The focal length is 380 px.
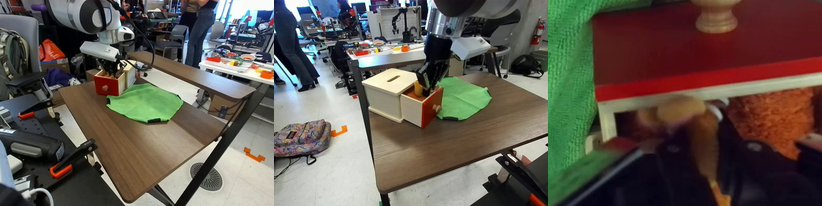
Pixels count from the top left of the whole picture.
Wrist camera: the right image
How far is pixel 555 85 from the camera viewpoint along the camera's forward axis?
0.23 meters

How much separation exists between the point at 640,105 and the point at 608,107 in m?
0.01

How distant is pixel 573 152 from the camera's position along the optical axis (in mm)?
254

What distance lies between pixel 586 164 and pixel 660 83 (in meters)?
0.04

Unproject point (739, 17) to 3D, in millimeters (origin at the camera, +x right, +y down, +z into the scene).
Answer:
(26, -41, 186)

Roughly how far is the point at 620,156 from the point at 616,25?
8.8 cm

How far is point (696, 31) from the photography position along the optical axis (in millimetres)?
173

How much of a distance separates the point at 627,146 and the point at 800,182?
53mm

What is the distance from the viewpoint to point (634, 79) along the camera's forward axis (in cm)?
13.6

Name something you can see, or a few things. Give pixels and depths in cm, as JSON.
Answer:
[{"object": "brown toy", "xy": [682, 110], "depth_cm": 14.2}]

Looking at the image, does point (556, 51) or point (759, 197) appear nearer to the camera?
point (759, 197)

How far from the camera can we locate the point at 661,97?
139 mm

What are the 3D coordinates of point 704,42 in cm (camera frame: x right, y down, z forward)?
(0.8, -2.5, 16.2)

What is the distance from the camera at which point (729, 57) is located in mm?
148

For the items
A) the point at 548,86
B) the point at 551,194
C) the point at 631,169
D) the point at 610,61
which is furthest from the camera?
the point at 548,86

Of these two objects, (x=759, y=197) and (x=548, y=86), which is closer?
(x=759, y=197)

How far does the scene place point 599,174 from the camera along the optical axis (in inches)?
4.31

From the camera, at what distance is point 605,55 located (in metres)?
0.16
